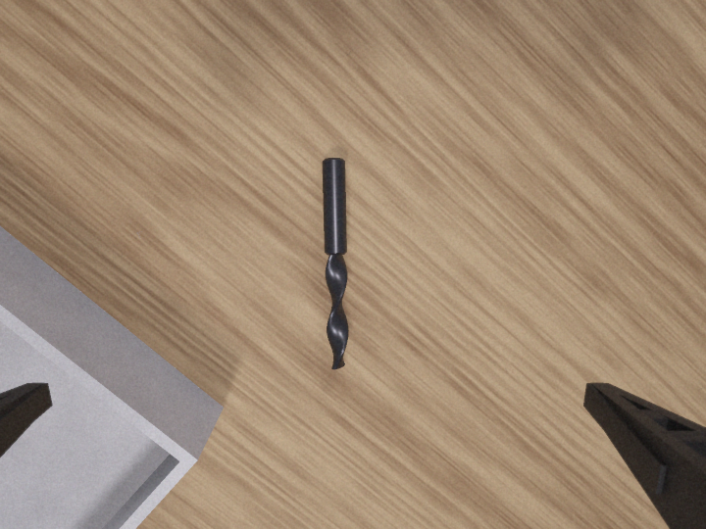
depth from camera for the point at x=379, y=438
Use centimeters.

About 23.0 centimeters

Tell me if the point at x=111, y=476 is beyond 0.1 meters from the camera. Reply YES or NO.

YES

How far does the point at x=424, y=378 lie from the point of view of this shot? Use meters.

About 0.229 meters

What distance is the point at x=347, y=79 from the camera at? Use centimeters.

About 21.3 centimeters

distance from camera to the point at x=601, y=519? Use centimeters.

About 24.4 centimeters

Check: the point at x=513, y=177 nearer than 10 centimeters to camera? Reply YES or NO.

NO

